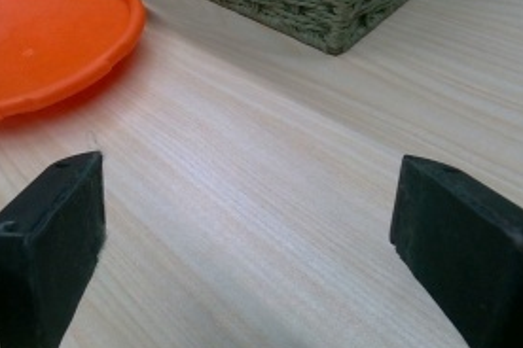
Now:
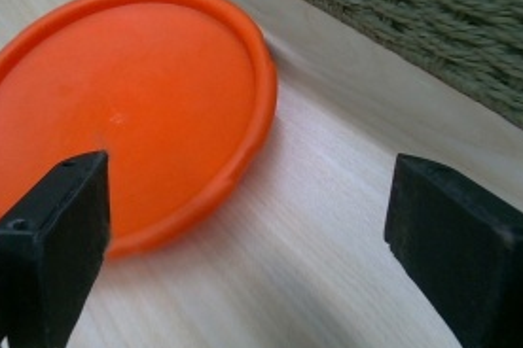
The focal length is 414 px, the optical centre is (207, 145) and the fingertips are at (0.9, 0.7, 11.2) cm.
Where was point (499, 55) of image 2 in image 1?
out of view
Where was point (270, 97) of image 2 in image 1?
[139, 25]
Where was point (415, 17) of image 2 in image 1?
out of view
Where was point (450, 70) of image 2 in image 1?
[263, 14]
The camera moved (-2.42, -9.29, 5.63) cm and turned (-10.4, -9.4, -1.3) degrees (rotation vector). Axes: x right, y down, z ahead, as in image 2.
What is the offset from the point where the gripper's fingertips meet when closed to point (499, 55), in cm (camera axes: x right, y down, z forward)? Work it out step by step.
In image 1: out of view, so can't triangulate
Depth ~ 14.7 cm
Right of the camera = (x - centre x) * depth / focal length = (499 - 207) * 14.7 / 414 = 10.4 cm
Down from the camera = (y - centre y) * depth / focal length = (55 - 145) * 14.7 / 414 = -3.2 cm
From the fingertips = (right, down, depth) - fingertips = (10.4, -3.2, 14.7) - (0.9, 0.7, 11.2) = (9.5, -3.9, 3.5) cm
Between the fingers? no
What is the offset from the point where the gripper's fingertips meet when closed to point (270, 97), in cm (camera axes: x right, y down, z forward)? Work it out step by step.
In image 1: (139, 25)
Lens distortion: small
With the camera's turn undone = (139, 25) rotated by (10.4, 9.4, 1.3) degrees = (209, -61)
Disparity in y = -61 - 97 = -158 px
Pixels from centre = -61 - 145 = -206 px
Depth = (focal length * move down - pixels from centre * move ahead) / disparity = (414 * (-9.29) - (-206) * 5.63) / (-158) = (-3846.06 - (-1159.78)) / (-158) = -2686.28 / (-158) = 17.0 cm
Right of the camera = (x - centre x) * depth / focal length = (270 - 207) * 17.0 / 414 = 2.6 cm
Down from the camera = (y - centre y) * depth / focal length = (97 - 145) * 17.0 / 414 = -2.0 cm
From the fingertips = (right, down, depth) - fingertips = (2.6, -2.0, 17.0) - (0.9, 0.7, 11.2) = (1.7, -2.7, 5.8) cm
Between the fingers? no
